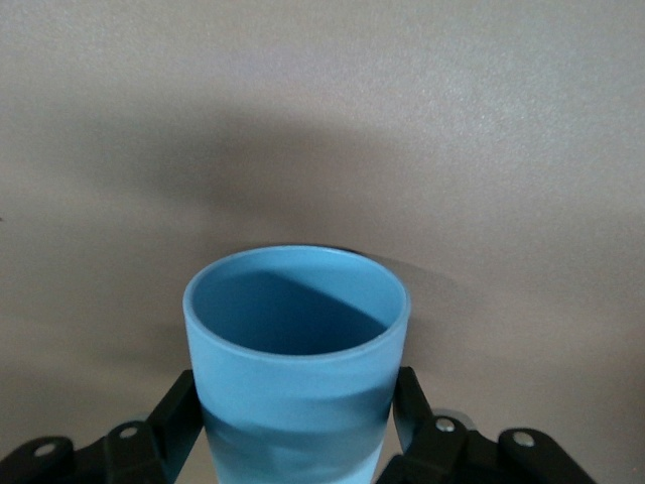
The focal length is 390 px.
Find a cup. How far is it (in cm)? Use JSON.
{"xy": [296, 328], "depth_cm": 16.9}
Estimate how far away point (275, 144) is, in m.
0.14
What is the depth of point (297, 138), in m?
0.14
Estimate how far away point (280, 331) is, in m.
0.17
